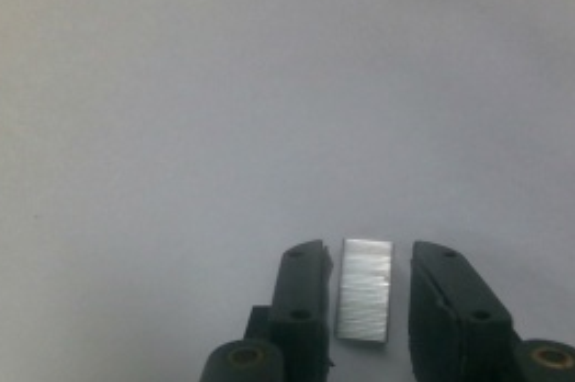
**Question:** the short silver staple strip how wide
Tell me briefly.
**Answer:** To grasp the short silver staple strip, the gripper must open about 13 mm.

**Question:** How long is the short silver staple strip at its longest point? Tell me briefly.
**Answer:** At its longest, the short silver staple strip measures roughly 26 mm.

